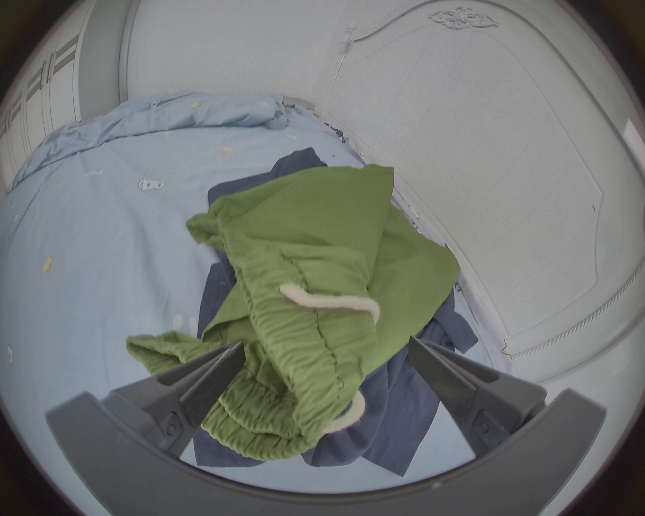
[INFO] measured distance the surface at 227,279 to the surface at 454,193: 431 millimeters
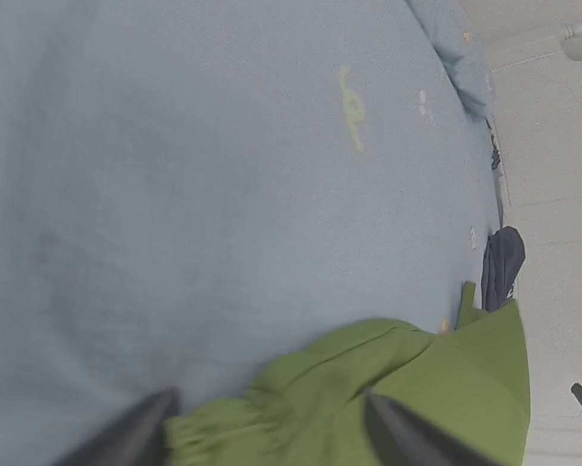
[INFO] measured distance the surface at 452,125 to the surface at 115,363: 517 millimeters
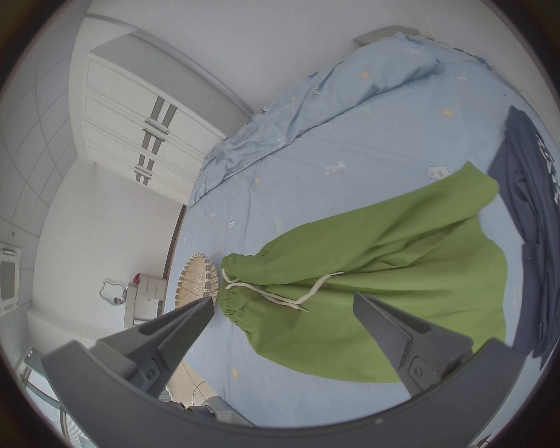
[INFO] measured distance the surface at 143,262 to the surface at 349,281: 3165 millimeters
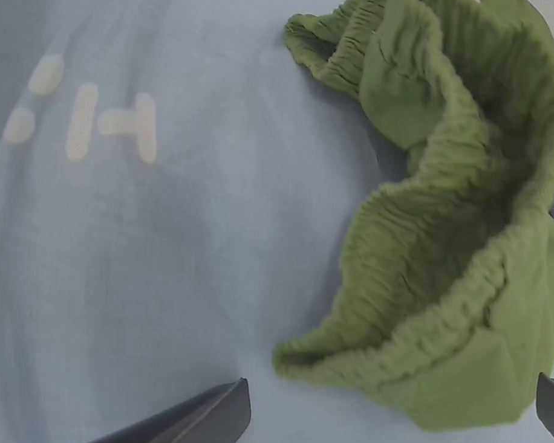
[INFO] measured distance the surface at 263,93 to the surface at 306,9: 95 millimeters
